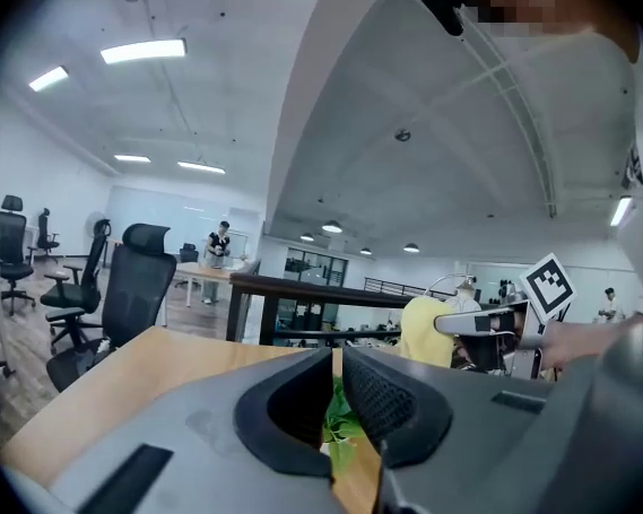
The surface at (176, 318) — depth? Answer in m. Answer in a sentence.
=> In camera coordinates, the surface at (176, 318) has a depth of 1.96 metres.
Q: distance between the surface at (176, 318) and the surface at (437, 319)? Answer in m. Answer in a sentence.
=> The vector from the surface at (176, 318) to the surface at (437, 319) has a length of 2.94 metres.
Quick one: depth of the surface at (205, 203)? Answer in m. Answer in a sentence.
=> Along the camera's viewing axis, the surface at (205, 203) is 4.15 metres out.
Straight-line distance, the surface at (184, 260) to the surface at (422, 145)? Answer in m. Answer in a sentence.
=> The surface at (422, 145) lies at a distance from the surface at (184, 260) of about 5.23 metres.
